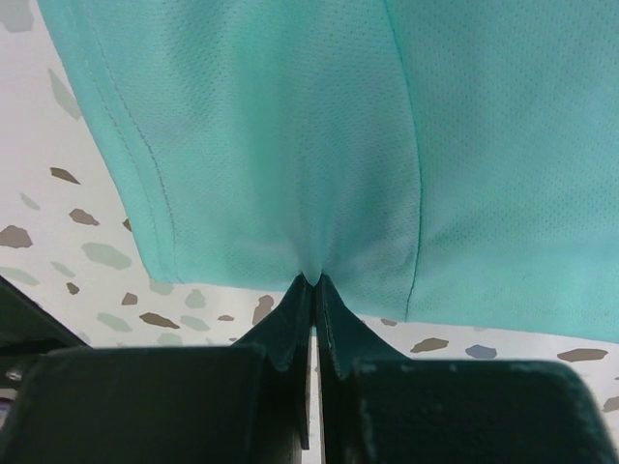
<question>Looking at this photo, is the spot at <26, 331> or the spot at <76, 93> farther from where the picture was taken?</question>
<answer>The spot at <26, 331> lies farther out.</answer>
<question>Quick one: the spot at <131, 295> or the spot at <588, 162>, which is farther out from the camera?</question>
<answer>Looks like the spot at <131, 295>.</answer>
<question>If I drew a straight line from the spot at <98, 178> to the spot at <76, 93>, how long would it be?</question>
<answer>Around 3.4 centimeters.</answer>
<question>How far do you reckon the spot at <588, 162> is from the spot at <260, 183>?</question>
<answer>It comes to 10.3 centimeters.</answer>
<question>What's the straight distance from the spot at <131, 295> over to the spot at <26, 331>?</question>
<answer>Around 8.9 centimeters, point to point.</answer>
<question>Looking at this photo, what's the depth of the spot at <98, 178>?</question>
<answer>Maybe 13.5 centimeters.</answer>
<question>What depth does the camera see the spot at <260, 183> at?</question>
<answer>Approximately 12.6 centimeters.</answer>
